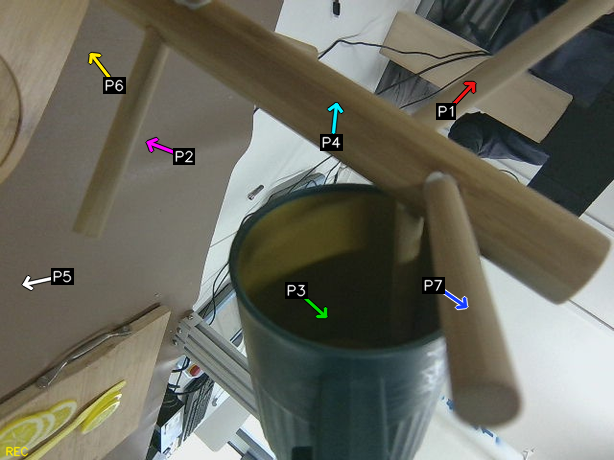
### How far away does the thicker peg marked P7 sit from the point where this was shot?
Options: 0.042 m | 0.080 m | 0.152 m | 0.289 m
0.080 m

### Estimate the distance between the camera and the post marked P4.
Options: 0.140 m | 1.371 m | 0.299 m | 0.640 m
0.140 m

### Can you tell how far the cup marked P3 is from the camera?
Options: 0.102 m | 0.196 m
0.196 m

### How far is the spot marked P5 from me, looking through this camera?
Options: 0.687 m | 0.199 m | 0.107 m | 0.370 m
0.370 m

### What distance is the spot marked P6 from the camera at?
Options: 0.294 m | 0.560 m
0.294 m

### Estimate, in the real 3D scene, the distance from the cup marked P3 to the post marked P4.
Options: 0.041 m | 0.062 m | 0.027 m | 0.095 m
0.095 m

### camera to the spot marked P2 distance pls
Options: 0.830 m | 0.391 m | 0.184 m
0.391 m

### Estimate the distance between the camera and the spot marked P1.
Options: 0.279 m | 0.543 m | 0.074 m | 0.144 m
0.144 m

